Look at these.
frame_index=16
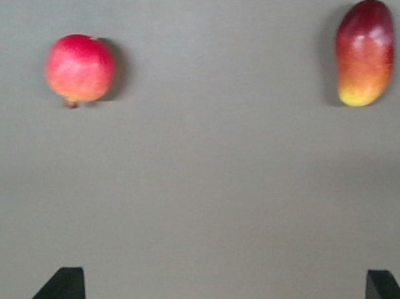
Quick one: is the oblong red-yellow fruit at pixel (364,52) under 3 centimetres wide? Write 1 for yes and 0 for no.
0
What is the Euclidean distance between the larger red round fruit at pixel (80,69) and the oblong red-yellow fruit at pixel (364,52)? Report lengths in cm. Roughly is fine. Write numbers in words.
Thirty-two centimetres.
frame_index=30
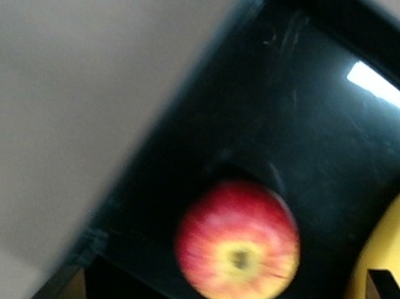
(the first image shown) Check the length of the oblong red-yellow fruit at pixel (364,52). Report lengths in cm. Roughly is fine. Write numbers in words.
Twelve centimetres.
